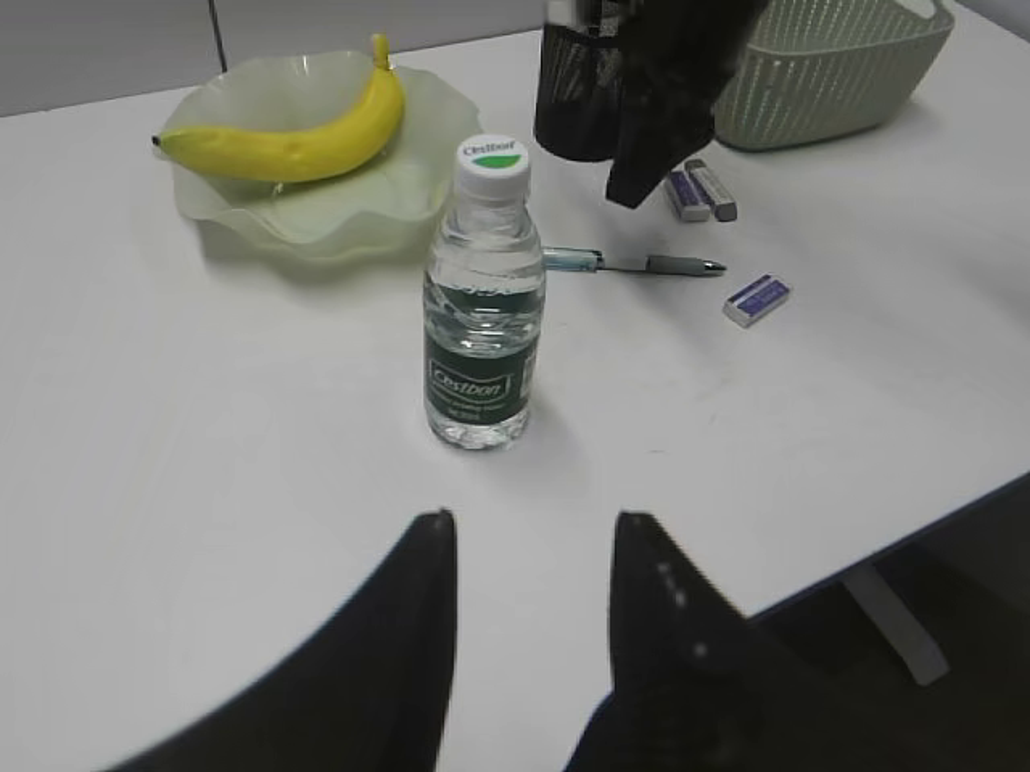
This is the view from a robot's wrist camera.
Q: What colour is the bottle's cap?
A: White with a green mark
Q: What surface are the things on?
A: They are on a smooth white tabletop.
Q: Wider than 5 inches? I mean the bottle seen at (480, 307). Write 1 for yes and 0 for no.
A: 0
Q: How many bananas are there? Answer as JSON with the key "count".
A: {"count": 1}
